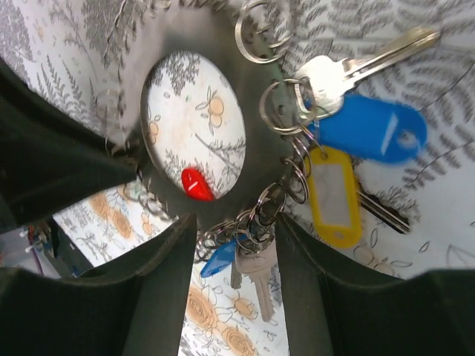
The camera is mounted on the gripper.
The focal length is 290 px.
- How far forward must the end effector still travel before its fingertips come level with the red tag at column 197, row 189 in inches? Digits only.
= 1.3
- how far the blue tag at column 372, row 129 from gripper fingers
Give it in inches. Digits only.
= 3.0
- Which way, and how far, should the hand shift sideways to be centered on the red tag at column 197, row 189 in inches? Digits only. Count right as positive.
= -1.0
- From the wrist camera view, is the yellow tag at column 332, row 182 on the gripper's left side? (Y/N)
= N
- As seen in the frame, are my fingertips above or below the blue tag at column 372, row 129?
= below
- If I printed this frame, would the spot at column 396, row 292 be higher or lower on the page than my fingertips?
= lower
